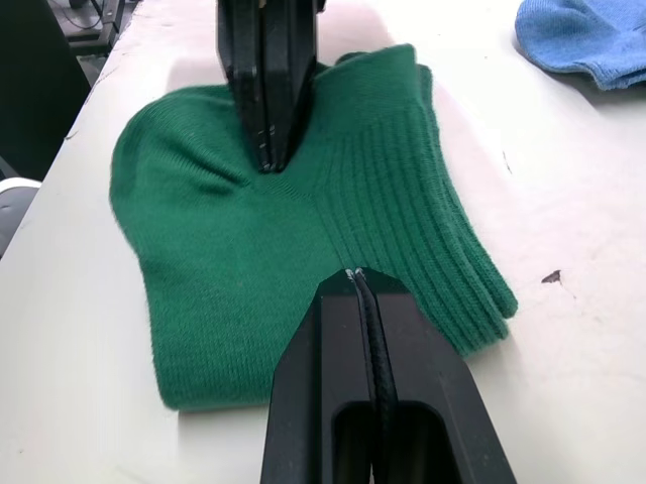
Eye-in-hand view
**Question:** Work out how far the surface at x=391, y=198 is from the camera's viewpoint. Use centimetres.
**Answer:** 11.4 cm

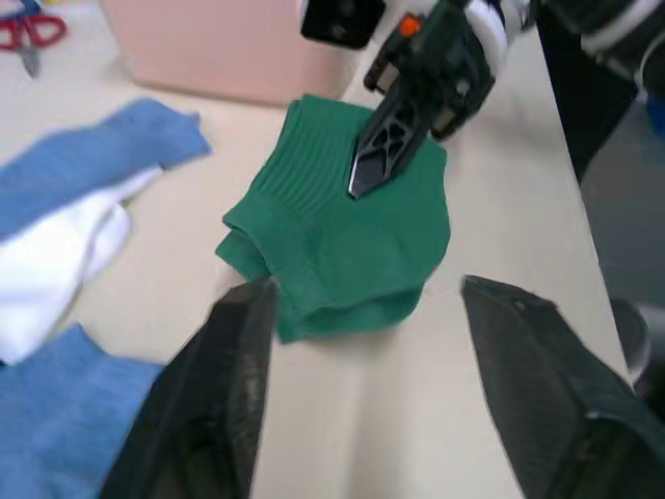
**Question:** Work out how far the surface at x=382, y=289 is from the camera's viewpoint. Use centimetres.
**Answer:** 17.8 cm

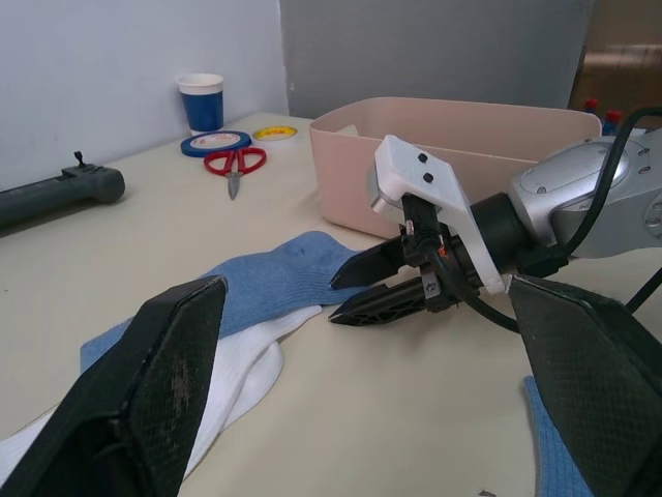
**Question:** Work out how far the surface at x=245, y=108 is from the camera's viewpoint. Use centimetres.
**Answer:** 82.3 cm

